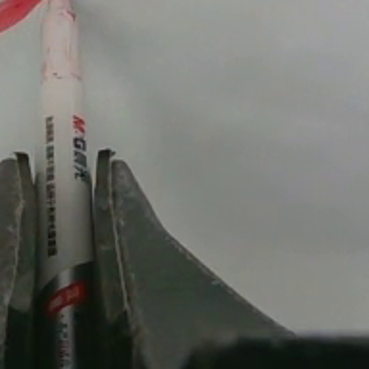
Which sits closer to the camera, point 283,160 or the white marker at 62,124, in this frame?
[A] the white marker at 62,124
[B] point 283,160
[A] the white marker at 62,124
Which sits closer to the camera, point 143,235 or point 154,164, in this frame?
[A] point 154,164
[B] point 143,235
[B] point 143,235
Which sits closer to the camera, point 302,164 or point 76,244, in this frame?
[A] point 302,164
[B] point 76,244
[B] point 76,244
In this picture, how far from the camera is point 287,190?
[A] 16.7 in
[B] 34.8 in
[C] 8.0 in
[C] 8.0 in
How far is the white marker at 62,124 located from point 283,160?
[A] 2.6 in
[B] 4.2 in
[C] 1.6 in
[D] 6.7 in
[A] 2.6 in
